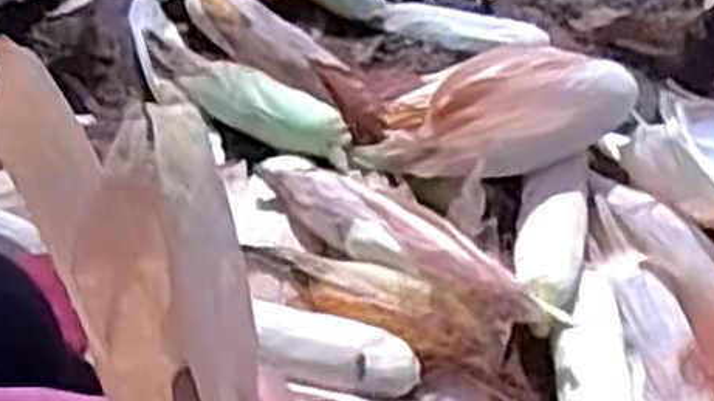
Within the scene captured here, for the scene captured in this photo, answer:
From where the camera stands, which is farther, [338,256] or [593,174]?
[593,174]

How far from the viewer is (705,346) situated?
3.333ft

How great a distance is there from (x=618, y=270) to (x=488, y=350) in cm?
16.6

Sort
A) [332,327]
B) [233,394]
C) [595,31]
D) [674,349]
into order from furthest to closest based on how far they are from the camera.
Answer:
[595,31] → [674,349] → [332,327] → [233,394]

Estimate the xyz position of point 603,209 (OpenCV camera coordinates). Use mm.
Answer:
(209, 8, 1044)

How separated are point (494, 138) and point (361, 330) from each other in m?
0.211

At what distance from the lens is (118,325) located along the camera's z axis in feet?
1.125

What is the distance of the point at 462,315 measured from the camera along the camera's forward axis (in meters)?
0.931

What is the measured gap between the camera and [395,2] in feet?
3.967

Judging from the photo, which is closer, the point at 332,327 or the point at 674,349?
the point at 332,327

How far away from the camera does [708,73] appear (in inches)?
49.34

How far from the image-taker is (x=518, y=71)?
1035mm

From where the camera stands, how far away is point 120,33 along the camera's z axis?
1.149m

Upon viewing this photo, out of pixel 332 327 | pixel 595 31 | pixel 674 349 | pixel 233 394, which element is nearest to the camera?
pixel 233 394

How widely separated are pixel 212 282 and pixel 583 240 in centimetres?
73.4

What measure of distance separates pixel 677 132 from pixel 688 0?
249mm

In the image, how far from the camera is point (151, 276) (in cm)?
32.7

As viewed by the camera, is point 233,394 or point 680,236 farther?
point 680,236

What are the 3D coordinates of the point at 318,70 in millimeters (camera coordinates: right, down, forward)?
(-33, -112, 1069)

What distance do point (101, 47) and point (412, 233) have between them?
0.388 metres

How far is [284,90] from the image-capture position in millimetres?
1068

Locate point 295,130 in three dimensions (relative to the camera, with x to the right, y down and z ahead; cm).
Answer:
(-5.3, -6.0, 106.4)

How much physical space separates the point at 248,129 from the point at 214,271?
30.22 inches
